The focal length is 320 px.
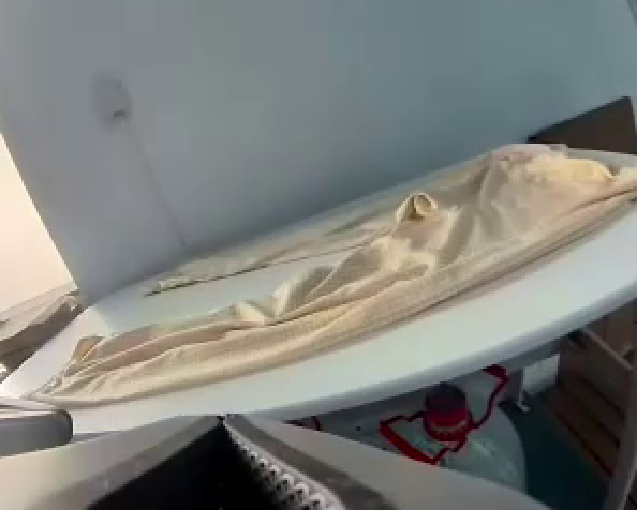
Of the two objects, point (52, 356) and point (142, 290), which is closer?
point (52, 356)

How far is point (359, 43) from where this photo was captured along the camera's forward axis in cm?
79.6

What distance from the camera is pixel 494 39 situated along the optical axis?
85.7 cm

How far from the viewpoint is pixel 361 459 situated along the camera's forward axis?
7.8 cm

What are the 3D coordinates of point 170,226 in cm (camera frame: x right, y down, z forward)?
(-41.1, -8.5, 84.3)

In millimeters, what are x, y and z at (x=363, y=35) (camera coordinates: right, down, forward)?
(145, -575, 791)

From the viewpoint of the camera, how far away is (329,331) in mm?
297

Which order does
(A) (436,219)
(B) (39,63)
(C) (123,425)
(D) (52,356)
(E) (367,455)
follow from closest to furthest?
(E) (367,455) → (C) (123,425) → (A) (436,219) → (D) (52,356) → (B) (39,63)

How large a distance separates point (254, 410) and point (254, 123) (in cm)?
74.2

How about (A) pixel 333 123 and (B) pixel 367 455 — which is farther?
(A) pixel 333 123

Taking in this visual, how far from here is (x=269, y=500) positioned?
0.077 metres

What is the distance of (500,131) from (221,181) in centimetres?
83.3

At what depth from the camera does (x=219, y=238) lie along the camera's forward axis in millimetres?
876

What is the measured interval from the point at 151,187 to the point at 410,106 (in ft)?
2.458

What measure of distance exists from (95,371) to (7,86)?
0.944 metres

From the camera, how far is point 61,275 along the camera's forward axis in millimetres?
1108

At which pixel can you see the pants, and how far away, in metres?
(354, 283), 0.367 metres

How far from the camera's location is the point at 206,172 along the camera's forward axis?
2.685 ft
